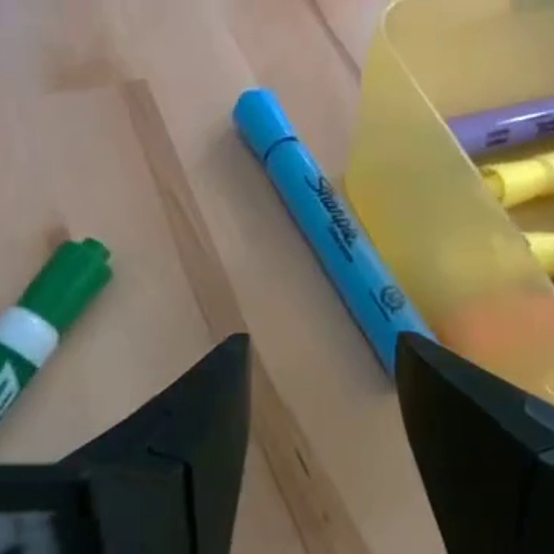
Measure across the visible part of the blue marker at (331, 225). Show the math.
Physical span ≈ 1.7 cm
Edges: (308, 240), (351, 213)
Span in pixels = sqrt((351 - 308)^2 + (240 - 213)^2) = 51 px
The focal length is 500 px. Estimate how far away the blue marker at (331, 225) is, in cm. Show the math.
Depth = focal length * physical span / span in pixels = 500 * 1.7 / 51 = 16.7 cm
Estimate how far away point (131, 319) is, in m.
0.154
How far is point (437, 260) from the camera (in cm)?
14.8
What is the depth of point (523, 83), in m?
0.206
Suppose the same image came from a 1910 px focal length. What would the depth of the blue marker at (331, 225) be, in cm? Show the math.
Depth = focal length * physical span / span in pixels = 1910 * 1.7 / 51 = 63.7 cm
